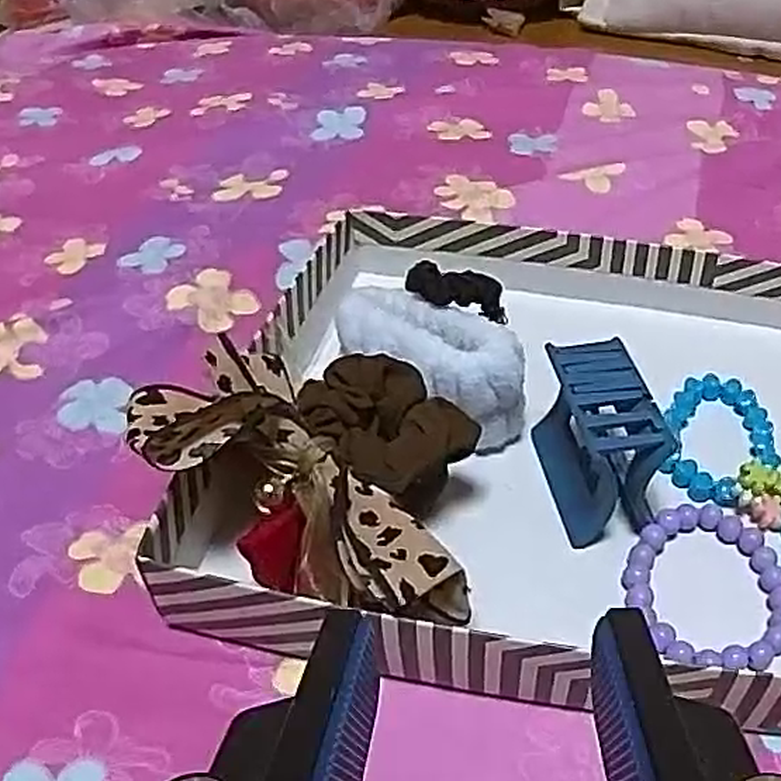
Input: What is the longest measurement of the brown scrunchie at pixel (373, 410)?
A. 11.0 centimetres
B. 3.0 centimetres
C. 21.1 centimetres
D. 5.7 centimetres
Output: D
Input: Compare the leopard bow with the white scrunchie at pixel (467, 359): which one is closer to the camera?
A. the white scrunchie
B. the leopard bow
Output: B
Input: Let me know the depth of the brown scrunchie at pixel (373, 410).
A. 14.8 centimetres
B. 58.7 centimetres
C. 29.4 centimetres
Output: C
